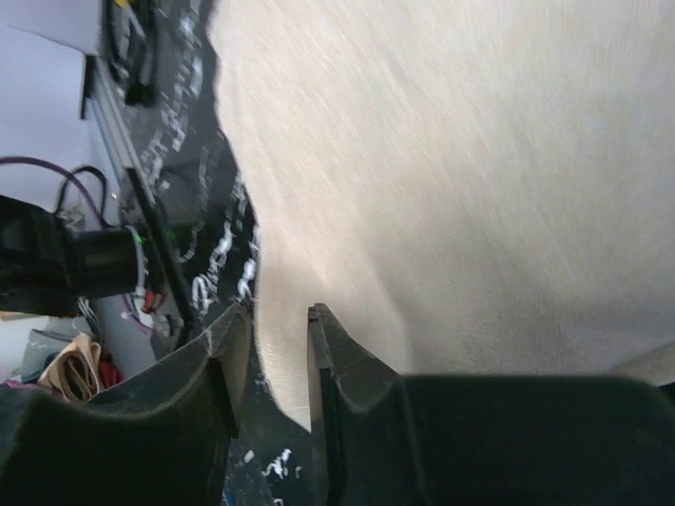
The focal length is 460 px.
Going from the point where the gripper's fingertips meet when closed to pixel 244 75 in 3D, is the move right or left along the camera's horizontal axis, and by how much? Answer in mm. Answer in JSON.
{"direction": "left", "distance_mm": 29}

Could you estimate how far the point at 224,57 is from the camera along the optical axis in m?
0.253

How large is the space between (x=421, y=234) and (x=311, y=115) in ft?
0.259

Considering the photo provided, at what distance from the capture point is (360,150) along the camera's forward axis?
18.2 cm

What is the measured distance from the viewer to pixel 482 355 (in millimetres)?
146

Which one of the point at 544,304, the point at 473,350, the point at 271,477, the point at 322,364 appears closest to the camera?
the point at 322,364

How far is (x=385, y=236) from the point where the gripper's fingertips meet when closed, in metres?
0.054

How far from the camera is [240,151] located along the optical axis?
0.257 metres

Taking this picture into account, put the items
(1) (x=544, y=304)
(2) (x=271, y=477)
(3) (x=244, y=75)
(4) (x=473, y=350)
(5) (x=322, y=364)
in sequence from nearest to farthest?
(5) (x=322, y=364) → (1) (x=544, y=304) → (4) (x=473, y=350) → (3) (x=244, y=75) → (2) (x=271, y=477)

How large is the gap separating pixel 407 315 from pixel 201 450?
10.5cm

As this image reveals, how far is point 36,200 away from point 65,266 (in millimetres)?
401

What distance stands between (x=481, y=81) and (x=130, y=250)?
0.343m

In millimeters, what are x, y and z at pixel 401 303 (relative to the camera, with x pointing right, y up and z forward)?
(23, -19, 172)

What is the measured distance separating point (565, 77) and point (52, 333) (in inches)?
28.71

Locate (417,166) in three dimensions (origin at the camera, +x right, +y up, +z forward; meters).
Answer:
(0.027, 0.030, 0.160)

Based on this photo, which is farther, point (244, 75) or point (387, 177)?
point (244, 75)

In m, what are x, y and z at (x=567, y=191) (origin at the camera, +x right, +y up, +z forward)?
(0.059, 0.016, 0.123)

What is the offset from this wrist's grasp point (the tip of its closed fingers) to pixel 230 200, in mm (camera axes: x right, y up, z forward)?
(-47, 52, 133)

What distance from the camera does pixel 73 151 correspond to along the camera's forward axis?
614 millimetres

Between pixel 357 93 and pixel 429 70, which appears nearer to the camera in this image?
pixel 429 70

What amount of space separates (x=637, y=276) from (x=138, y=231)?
0.395m

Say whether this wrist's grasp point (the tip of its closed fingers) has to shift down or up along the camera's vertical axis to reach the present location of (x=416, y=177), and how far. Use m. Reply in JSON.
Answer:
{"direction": "up", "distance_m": 0.045}

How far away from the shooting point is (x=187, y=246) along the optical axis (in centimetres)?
34.7

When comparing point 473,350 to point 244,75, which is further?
point 244,75

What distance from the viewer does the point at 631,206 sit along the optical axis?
0.112m

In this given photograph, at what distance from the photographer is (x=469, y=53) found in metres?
0.141

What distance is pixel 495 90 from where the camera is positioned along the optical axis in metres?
0.135
